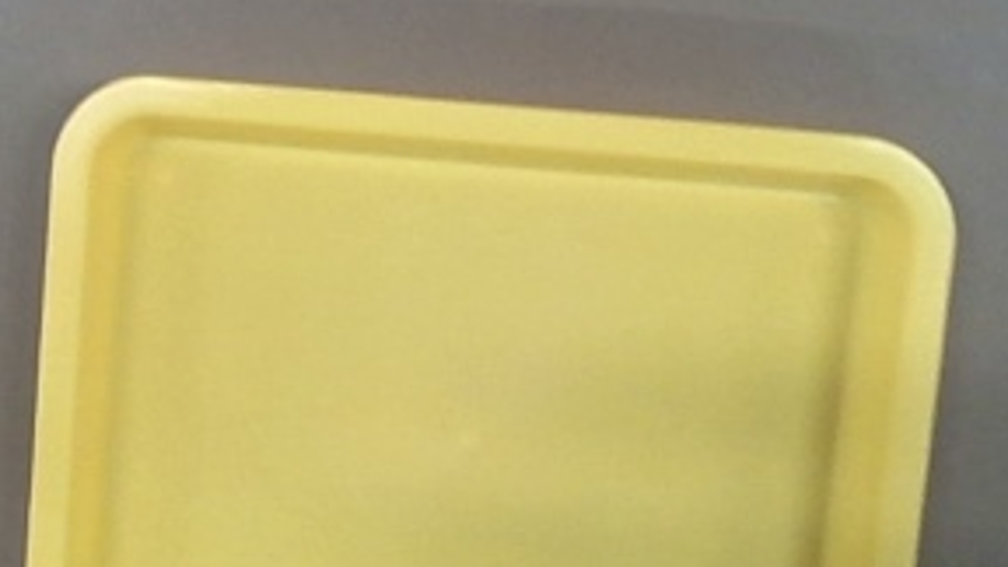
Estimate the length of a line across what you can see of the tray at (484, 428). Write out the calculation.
Real span ≈ 33.2 cm
Edge pixels: (37, 412), (926, 491)
Apparent span = sqrt((926 - 37)^2 + (491 - 412)^2) = 893 px
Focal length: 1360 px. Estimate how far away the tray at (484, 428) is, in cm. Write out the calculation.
Distance from the camera = focal length * real span / apparent span = 1360 * 33.2 / 893 = 50.6 cm
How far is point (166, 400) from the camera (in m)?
0.539
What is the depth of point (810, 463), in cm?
52.6
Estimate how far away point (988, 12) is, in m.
0.509
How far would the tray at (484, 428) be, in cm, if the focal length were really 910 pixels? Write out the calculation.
Distance from the camera = focal length * real span / apparent span = 910 * 33.2 / 893 = 33.8 cm
